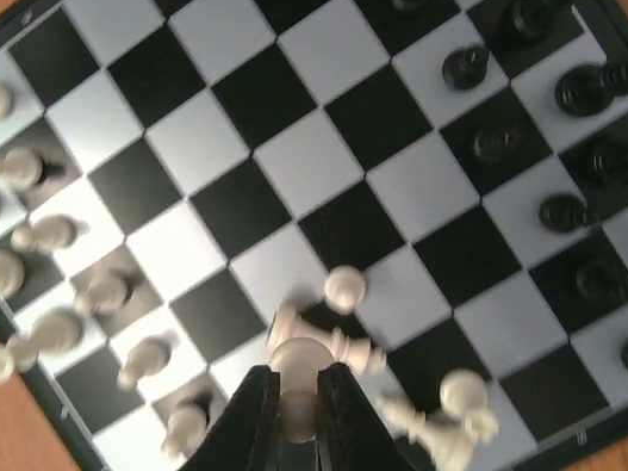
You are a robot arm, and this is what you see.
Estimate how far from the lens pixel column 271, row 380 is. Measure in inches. approximately 3.2 in
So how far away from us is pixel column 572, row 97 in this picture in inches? approximately 6.5 in
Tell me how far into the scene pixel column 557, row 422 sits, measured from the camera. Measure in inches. approximately 7.4 in
